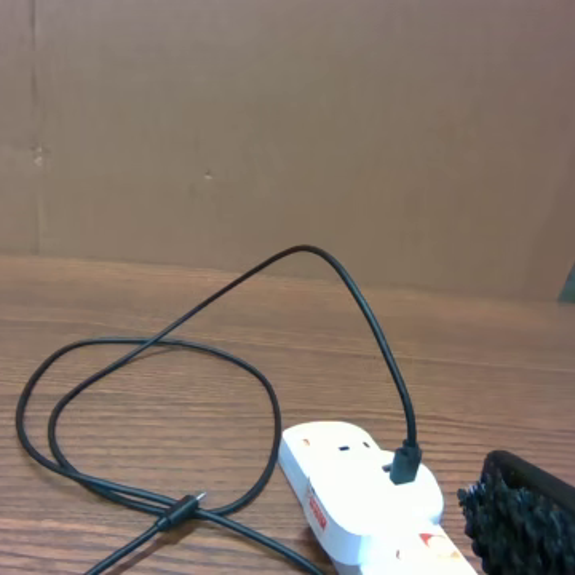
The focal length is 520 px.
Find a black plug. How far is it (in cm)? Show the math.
Position in the image: (409, 454)
Opposite edges: (401, 482), (411, 443)
Span in pixels = sqrt((411 - 401)^2 + (482 - 443)^2) = 40 px
Real span: about 2.1 cm
Distance = focal length * real span / span in pixels = 520 * 2.1 / 40 = 27.3 cm
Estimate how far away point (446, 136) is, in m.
0.58
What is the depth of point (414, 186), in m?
0.60
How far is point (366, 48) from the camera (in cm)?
54.2
